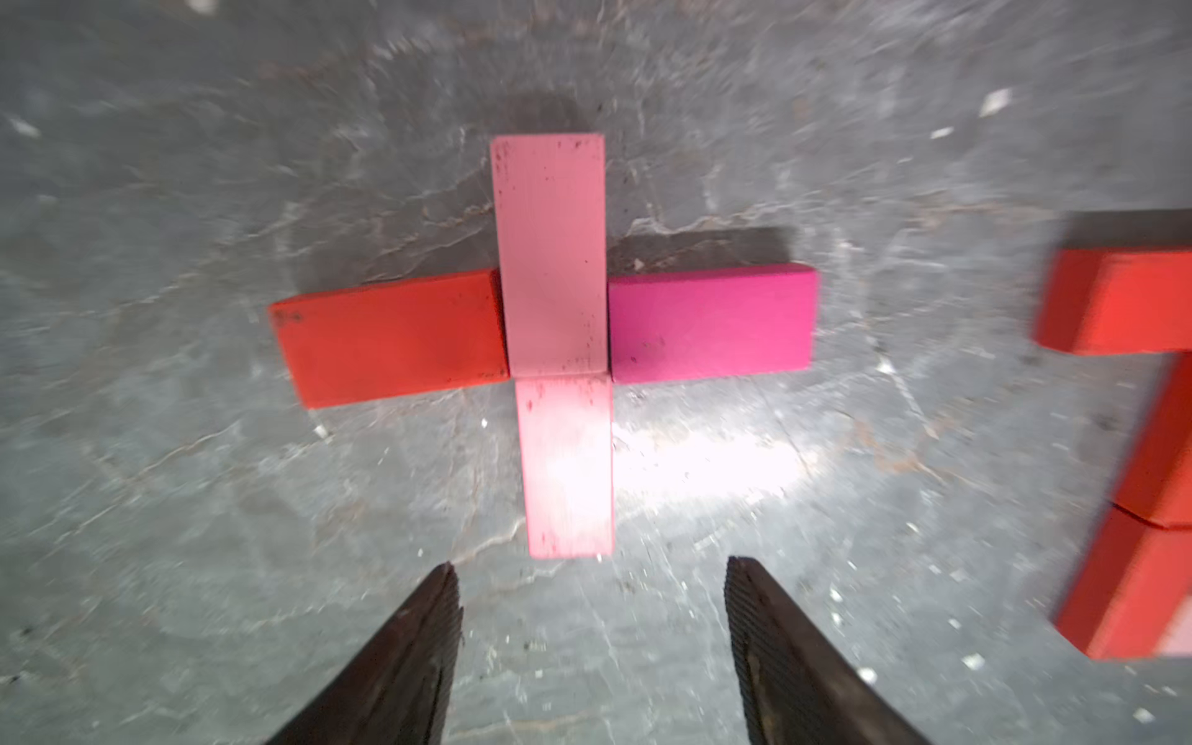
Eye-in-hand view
Check whether the width of the pale pink block at (x=565, y=464) is under 0.67 inches. Answer yes or no.
No.
How long is the pale pink block at (x=565, y=464) in reality, in inches? Digits only.
2.3
